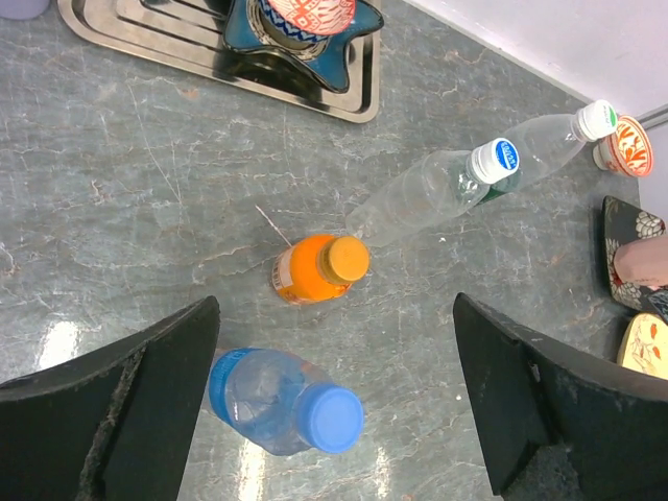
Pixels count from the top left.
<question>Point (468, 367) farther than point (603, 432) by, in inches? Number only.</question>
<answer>2.7</answer>
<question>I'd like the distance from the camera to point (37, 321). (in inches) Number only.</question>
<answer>13.0</answer>
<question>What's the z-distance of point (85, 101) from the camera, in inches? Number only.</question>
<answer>14.9</answer>
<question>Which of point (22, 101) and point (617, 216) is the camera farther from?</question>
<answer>point (617, 216)</answer>
